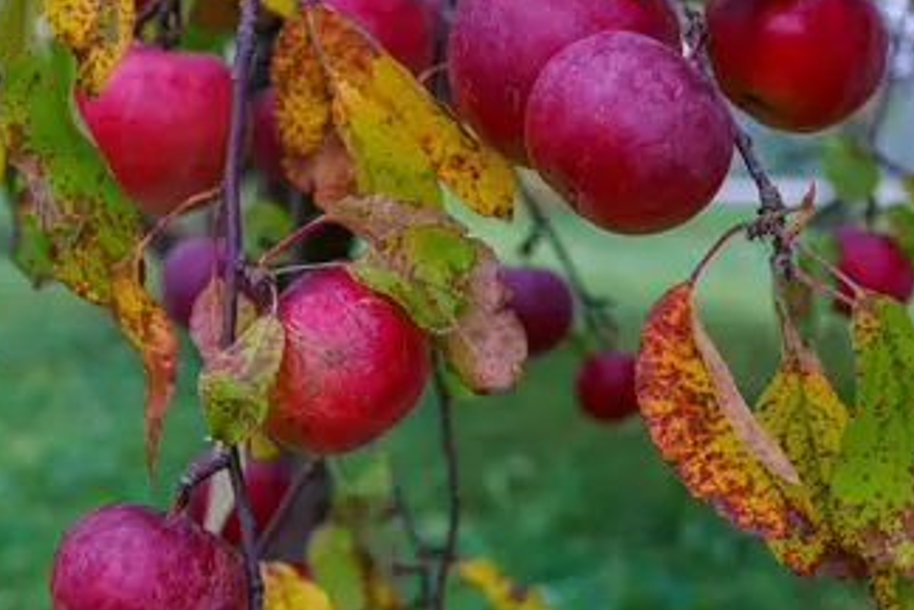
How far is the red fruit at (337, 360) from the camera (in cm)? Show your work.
Edge pixels: (341, 266), (341, 453)
True size ≈ 7.4 cm
Apparent size = 453 - 266 = 187 px
Focal length ≈ 1550 px
Distance = focal length * true size / apparent size = 1550 * 7.4 / 187 = 61.3 cm
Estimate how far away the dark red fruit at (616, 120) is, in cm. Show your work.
Edge pixels: (523, 130), (734, 130)
True size ≈ 7.8 cm
Apparent size = 734 - 523 = 211 px
Distance = focal length * true size / apparent size = 1550 * 7.8 / 211 = 57.3 cm
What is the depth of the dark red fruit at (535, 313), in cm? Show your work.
Edge pixels: (517, 264), (549, 351)
True size ≈ 7.2 cm
Apparent size = sqrt((549 - 517)^2 + (351 - 264)^2) = 93 px
Distance = focal length * true size / apparent size = 1550 * 7.2 / 93 = 120.0 cm
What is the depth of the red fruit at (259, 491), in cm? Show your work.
Edge pixels: (191, 518), (290, 468)
True size ≈ 8.2 cm
Apparent size = sqrt((290 - 191)^2 + (518 - 468)^2) = 111 px
Distance = focal length * true size / apparent size = 1550 * 8.2 / 111 = 114.5 cm
